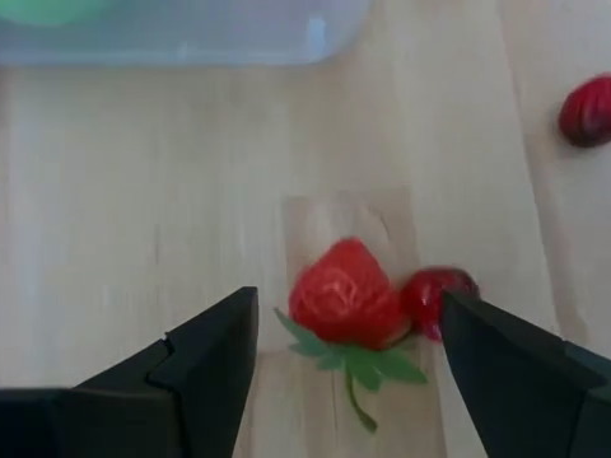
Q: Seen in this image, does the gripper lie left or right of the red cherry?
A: left
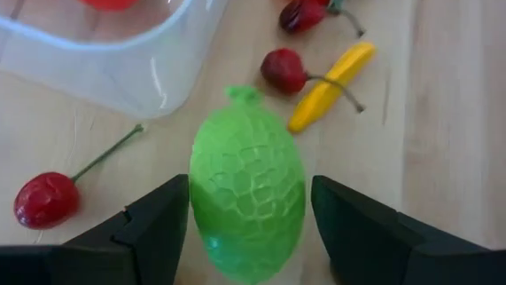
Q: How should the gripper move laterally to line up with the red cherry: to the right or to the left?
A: left
